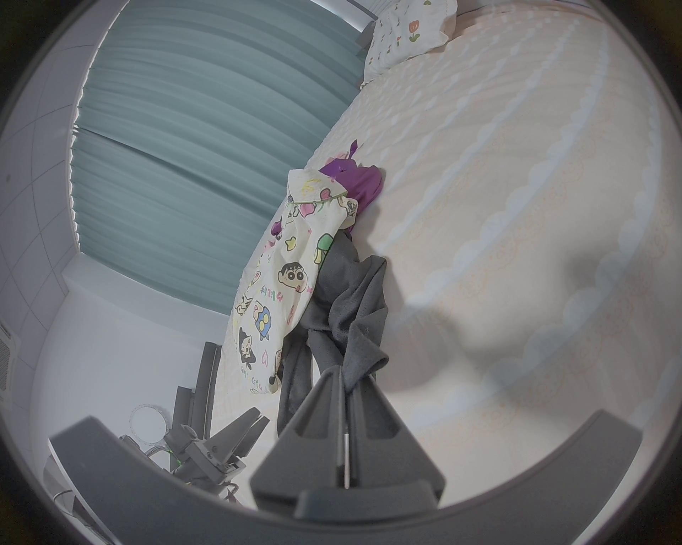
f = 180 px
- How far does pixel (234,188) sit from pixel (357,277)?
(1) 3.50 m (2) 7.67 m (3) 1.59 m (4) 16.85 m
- 3
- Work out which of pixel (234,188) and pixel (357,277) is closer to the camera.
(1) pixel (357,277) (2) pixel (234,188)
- 1
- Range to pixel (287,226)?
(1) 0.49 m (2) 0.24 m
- 2
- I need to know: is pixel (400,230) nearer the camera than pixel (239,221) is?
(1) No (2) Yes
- 2
